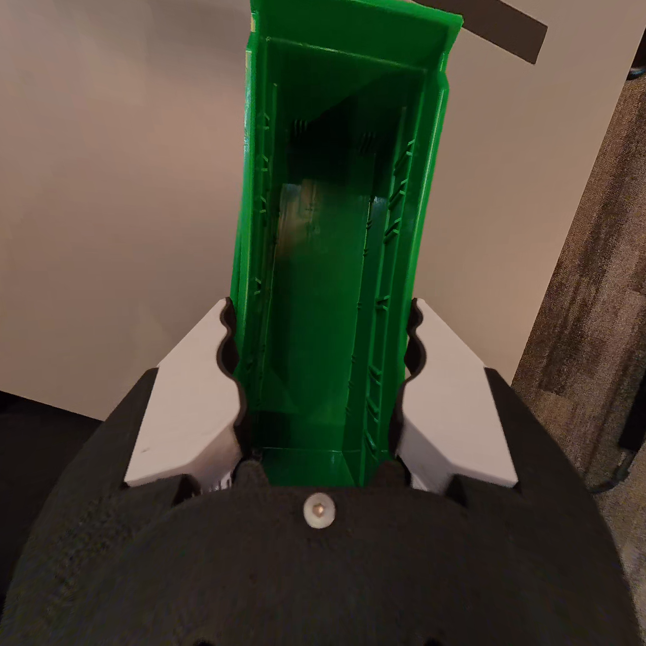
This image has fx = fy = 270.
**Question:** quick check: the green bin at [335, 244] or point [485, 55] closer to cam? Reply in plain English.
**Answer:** Between the green bin at [335, 244] and point [485, 55], the one closer to the camera is the green bin at [335, 244].

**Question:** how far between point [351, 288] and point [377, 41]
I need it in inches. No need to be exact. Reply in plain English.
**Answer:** The segment joining point [351, 288] and point [377, 41] has a length of 6 in.

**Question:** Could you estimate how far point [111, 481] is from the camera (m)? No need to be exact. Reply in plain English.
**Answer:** The depth of point [111, 481] is 0.06 m.

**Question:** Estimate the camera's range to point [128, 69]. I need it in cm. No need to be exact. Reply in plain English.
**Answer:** The range from the camera to point [128, 69] is 29 cm.

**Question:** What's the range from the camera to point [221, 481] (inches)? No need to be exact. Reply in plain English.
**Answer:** In camera coordinates, point [221, 481] has a depth of 3 in.

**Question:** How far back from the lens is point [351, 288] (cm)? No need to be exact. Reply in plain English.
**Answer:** Looking through the camera, point [351, 288] is about 22 cm away.

